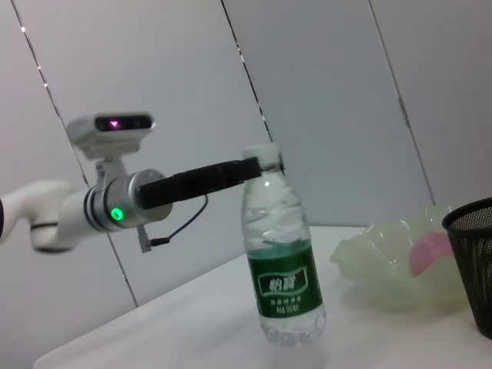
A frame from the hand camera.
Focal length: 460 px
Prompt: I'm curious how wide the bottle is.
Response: 6.1 centimeters.

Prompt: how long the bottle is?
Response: 18.6 centimeters.

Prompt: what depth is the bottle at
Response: 41.9 centimeters.

